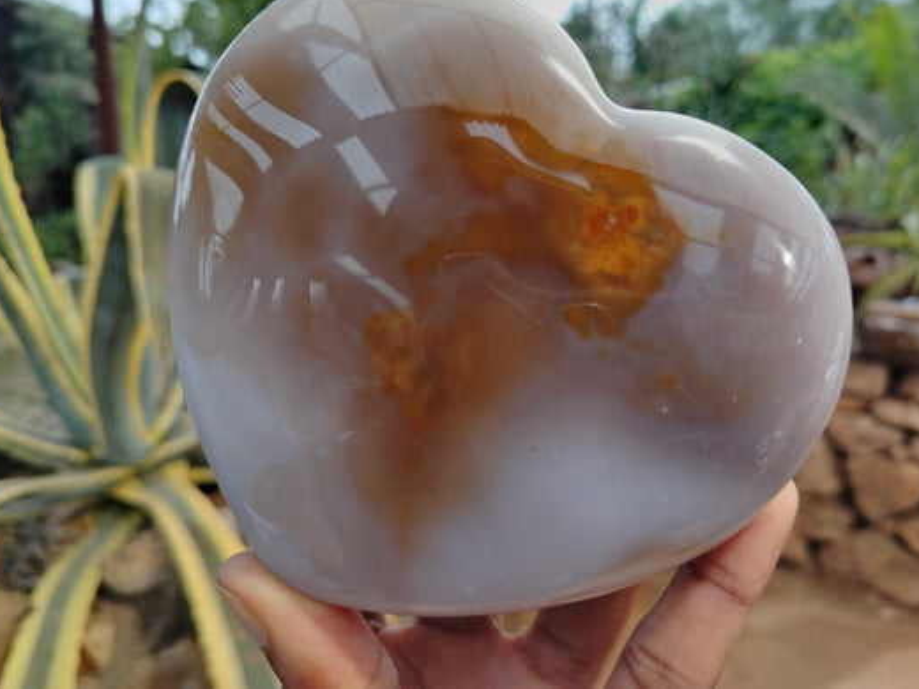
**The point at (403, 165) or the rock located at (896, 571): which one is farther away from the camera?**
As for the point at (403, 165) and the rock located at (896, 571), the farther away is the rock located at (896, 571).

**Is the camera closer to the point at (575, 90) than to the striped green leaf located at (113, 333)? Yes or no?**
yes

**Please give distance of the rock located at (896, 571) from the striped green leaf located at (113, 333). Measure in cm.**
The real-world distance between the rock located at (896, 571) and the striped green leaf located at (113, 333) is approximately 121.0 cm.

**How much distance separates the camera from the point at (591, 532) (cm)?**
The camera sees the point at (591, 532) at a depth of 46.7 cm.

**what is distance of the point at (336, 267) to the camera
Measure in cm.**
The point at (336, 267) sits 44.9 cm from the camera.

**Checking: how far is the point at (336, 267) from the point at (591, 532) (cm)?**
The direct distance between the point at (336, 267) and the point at (591, 532) works out to 17.9 cm.

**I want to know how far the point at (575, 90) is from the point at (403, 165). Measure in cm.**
The point at (575, 90) and the point at (403, 165) sit about 9.6 cm from each other.

